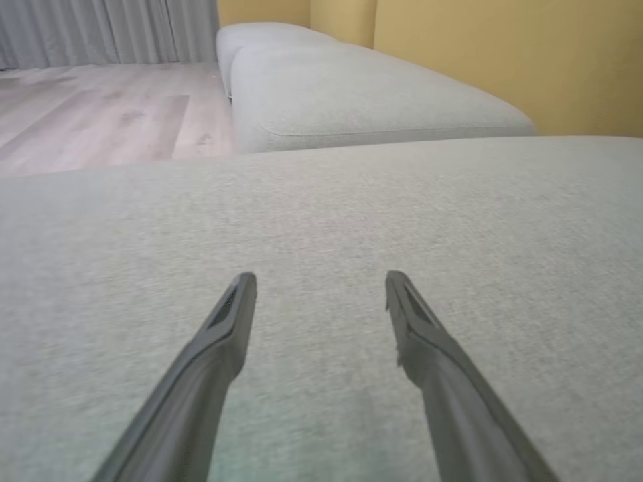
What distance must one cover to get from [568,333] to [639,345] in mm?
33

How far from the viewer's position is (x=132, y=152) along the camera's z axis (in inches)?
50.88

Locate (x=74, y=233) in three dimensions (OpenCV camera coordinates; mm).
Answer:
(-155, -5, 203)

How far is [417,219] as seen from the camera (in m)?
0.217

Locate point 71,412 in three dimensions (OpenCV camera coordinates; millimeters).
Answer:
(-92, 63, 114)

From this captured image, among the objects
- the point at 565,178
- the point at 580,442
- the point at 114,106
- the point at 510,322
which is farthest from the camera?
the point at 114,106

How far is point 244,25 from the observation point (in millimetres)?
2074

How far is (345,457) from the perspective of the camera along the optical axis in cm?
10.6

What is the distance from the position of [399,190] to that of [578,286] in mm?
128

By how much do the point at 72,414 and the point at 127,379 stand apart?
0.021m

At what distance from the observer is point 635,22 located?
1.682 feet

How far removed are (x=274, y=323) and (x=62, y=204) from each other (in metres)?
0.203

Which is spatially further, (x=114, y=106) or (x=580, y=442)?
(x=114, y=106)

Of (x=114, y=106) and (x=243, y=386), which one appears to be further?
(x=114, y=106)

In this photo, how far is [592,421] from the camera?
0.118 metres

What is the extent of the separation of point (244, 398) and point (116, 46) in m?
3.747

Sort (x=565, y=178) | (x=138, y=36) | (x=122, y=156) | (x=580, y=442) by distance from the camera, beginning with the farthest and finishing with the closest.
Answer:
(x=138, y=36), (x=122, y=156), (x=565, y=178), (x=580, y=442)

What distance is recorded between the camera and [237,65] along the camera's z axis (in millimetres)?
1110

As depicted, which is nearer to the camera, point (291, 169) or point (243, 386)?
point (243, 386)

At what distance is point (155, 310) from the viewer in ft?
0.498

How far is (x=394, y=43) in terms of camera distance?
1.261 metres

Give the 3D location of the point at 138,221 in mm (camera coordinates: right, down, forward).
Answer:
(-120, -13, 215)

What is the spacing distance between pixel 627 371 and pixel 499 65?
841mm
